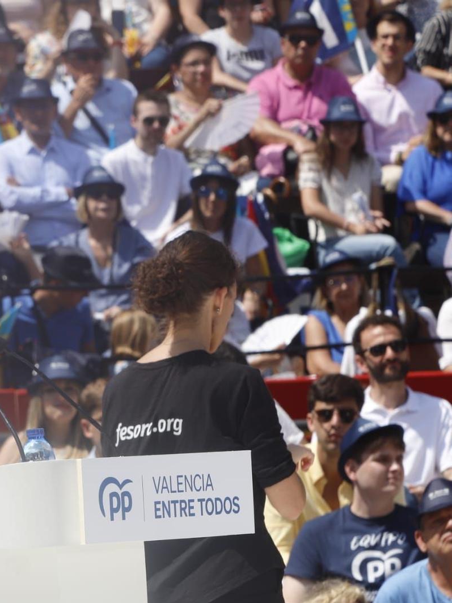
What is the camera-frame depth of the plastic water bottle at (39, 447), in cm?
658.6
